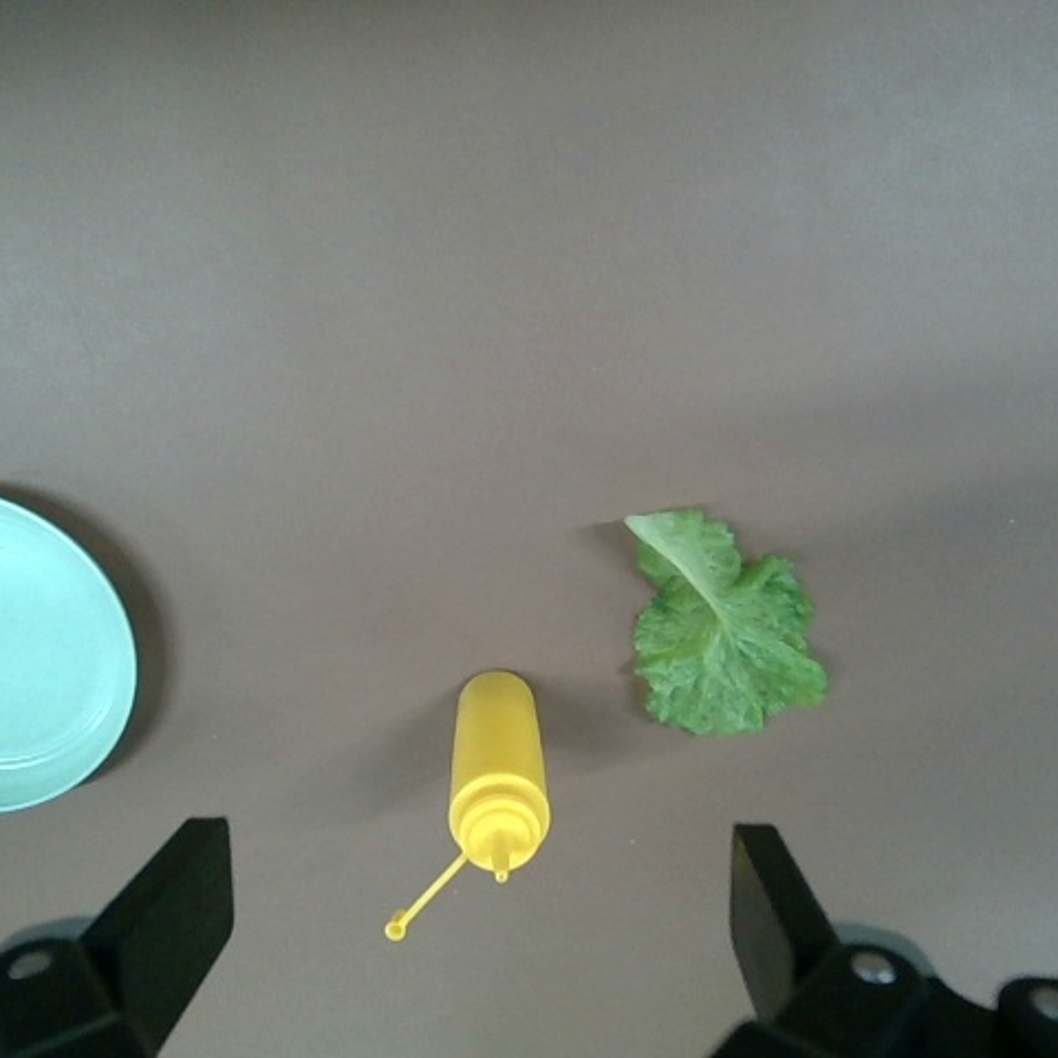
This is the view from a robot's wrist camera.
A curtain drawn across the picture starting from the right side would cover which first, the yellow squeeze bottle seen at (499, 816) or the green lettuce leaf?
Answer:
The green lettuce leaf.
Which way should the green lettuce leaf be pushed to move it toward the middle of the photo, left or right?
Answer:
Left.
